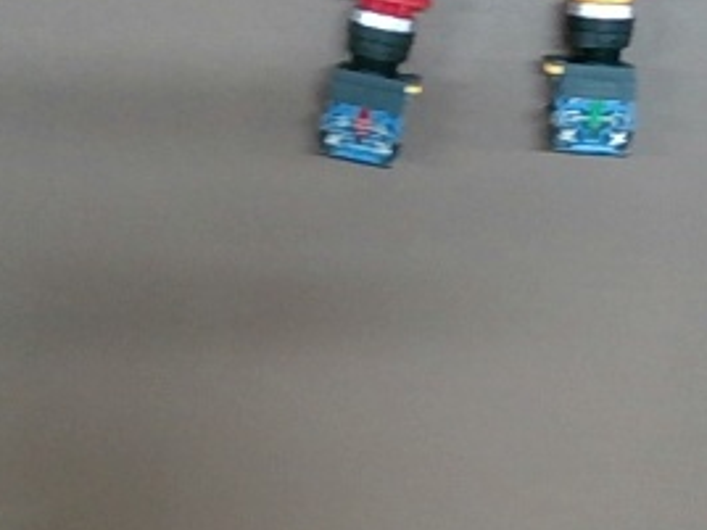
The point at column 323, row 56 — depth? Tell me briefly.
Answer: Around 463 millimetres.
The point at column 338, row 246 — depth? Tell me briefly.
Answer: About 485 millimetres.
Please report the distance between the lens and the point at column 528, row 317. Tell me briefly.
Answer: 488 millimetres from the camera.
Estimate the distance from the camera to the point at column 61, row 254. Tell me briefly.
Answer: Maybe 495 millimetres.
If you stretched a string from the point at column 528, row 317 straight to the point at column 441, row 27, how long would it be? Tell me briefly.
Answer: About 143 millimetres.
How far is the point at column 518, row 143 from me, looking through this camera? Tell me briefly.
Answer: Looks like 467 millimetres.
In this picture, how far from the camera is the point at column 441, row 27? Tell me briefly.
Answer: I'd say 456 millimetres.
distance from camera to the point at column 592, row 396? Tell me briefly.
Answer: About 496 millimetres.
